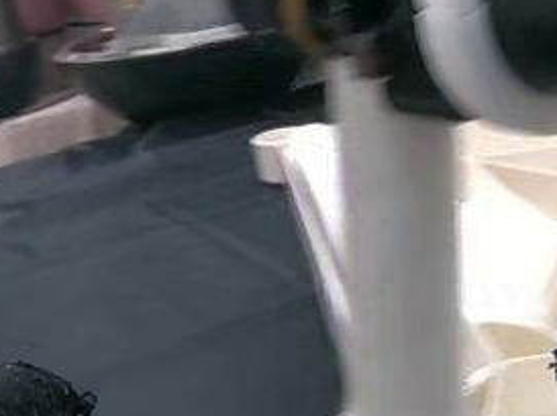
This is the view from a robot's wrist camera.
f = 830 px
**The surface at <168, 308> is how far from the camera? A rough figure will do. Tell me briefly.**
0.46 meters or so.

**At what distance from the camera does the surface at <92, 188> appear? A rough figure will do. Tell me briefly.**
It's about 0.70 meters away.

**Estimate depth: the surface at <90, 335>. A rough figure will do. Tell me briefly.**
I'd say 0.44 meters.

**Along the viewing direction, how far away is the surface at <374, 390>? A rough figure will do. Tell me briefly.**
The surface at <374, 390> sits about 0.23 meters away.

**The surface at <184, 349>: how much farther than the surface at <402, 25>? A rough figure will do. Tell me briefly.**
Around 0.24 meters deeper.

